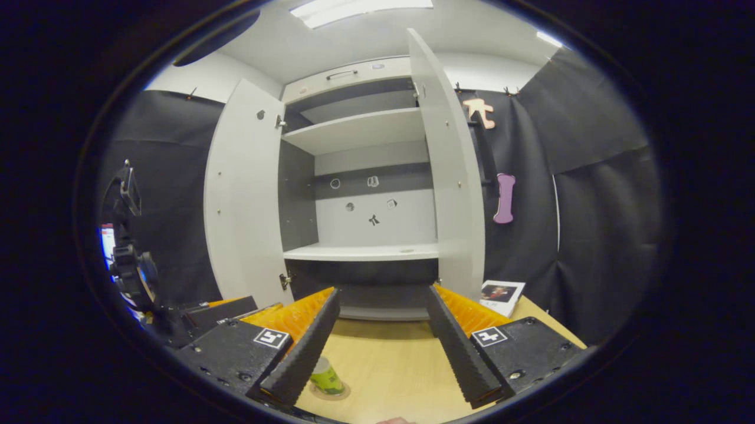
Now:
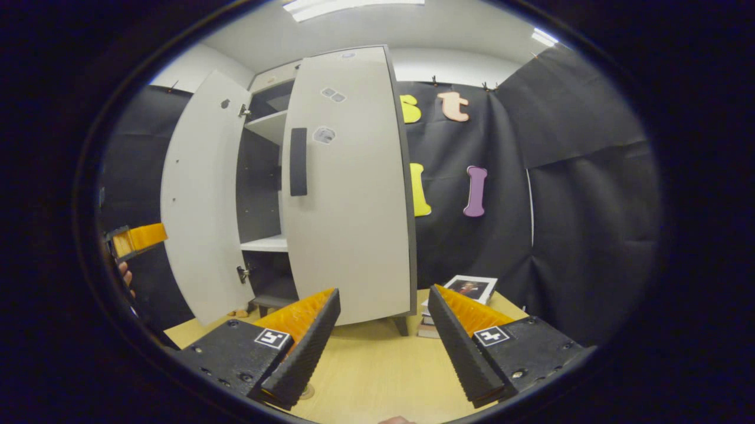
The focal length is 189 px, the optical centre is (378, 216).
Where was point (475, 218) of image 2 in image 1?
[504, 225]
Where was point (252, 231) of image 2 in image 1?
[293, 240]
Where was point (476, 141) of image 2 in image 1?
[504, 147]
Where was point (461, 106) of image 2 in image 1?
[487, 113]
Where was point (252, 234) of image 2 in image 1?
[293, 243]
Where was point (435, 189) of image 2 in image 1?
hidden
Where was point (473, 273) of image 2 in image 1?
[503, 278]
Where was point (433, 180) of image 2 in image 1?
hidden
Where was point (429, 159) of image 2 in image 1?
hidden
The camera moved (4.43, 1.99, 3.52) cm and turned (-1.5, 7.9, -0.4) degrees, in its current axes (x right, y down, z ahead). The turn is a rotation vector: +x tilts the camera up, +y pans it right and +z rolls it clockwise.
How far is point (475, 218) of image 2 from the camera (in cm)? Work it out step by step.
Same point in image 1: (504, 225)
Lens distortion: too large to triangulate
Depth by eye ≈ 88.7 cm
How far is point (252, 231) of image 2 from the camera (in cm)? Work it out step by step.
Same point in image 1: (293, 240)
Lens distortion: too large to triangulate
Depth by eye ≈ 54.0 cm
